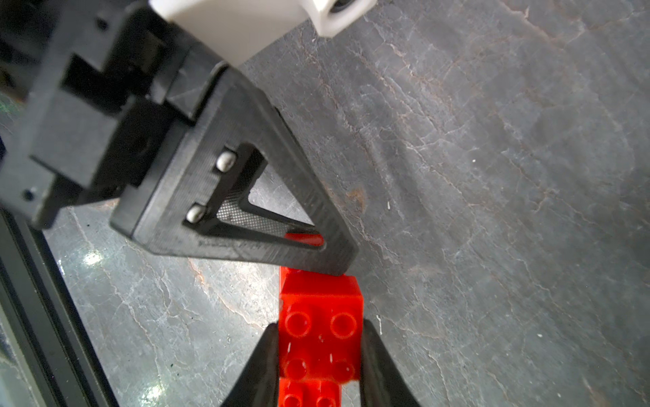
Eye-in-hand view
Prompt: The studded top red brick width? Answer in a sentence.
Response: A gripper closing on the studded top red brick needs an opening of about 3.1 centimeters.

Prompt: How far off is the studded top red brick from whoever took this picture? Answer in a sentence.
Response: From the lens, the studded top red brick is about 8.4 centimeters away.

